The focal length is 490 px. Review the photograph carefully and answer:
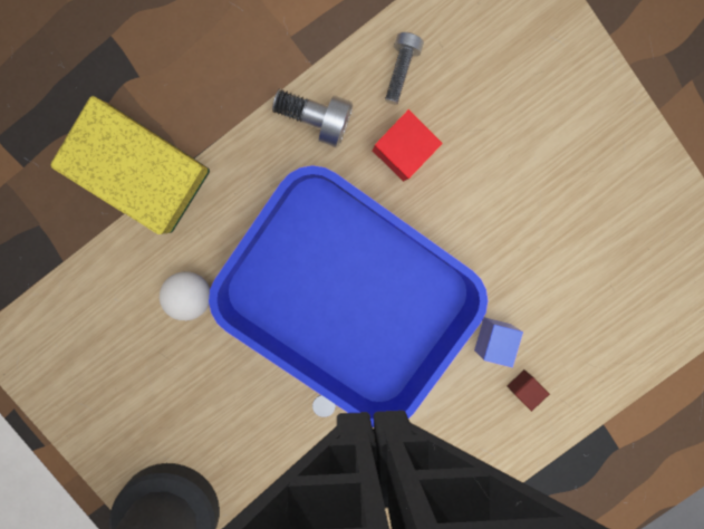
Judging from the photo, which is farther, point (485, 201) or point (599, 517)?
point (599, 517)

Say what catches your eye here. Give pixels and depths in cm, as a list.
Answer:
- block (406, 145): 37.3 cm
- tray (347, 296): 41.8 cm
- coin (322, 406): 42.9 cm
- ball (184, 296): 37.8 cm
- bolt (316, 114): 37.7 cm

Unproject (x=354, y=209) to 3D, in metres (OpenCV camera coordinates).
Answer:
(0.002, -0.046, 0.411)

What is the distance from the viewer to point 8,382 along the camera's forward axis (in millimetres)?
421

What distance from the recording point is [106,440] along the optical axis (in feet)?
1.405

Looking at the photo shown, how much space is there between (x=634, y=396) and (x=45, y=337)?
0.518m

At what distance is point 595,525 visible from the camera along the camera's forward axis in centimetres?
7.5

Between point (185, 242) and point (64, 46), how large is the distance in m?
0.183

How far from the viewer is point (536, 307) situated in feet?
1.401

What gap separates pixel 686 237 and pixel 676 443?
0.615ft

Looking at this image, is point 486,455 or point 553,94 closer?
point 553,94

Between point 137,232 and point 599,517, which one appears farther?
point 599,517

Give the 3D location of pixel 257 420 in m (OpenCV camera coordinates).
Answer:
(-0.084, 0.137, 0.430)

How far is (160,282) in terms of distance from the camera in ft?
1.364

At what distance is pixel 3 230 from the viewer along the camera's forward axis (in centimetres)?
40.8

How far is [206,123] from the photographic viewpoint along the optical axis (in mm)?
404

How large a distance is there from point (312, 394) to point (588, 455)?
25.6 centimetres

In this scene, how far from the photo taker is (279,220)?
0.410 meters
